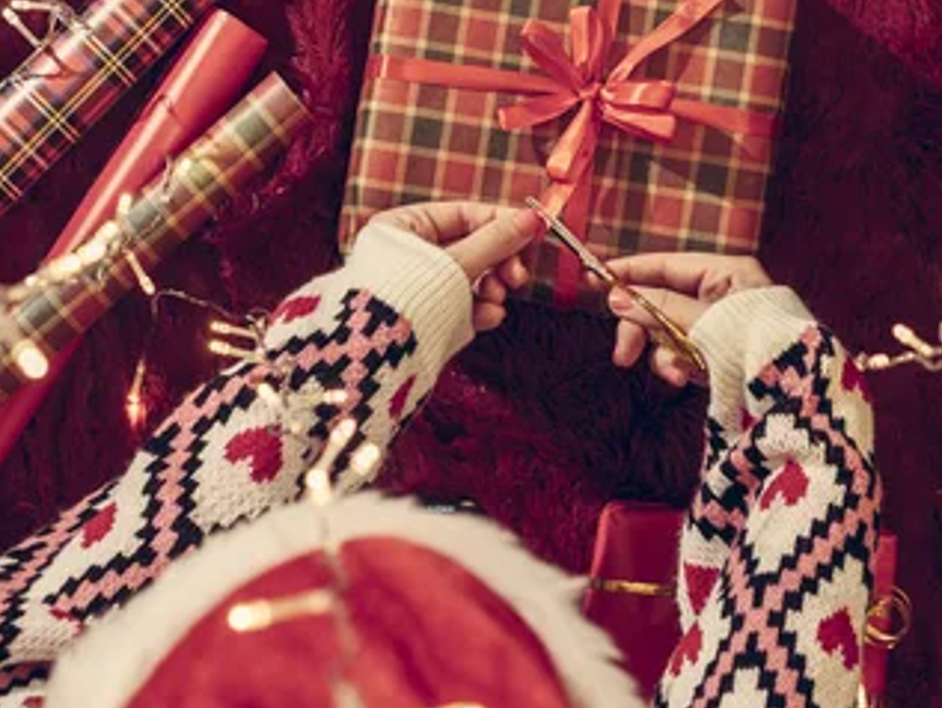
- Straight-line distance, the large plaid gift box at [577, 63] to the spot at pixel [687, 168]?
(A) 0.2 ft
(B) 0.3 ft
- B
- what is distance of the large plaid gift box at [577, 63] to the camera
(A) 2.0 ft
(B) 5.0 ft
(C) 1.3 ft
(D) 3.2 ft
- B
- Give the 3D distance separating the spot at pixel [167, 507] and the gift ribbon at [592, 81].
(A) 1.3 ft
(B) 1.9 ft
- A
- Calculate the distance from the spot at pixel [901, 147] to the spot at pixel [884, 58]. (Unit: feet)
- 0.2 ft
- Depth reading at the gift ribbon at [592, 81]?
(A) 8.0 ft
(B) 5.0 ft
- B
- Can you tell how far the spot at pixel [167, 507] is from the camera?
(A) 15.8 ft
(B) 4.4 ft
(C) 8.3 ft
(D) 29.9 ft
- B
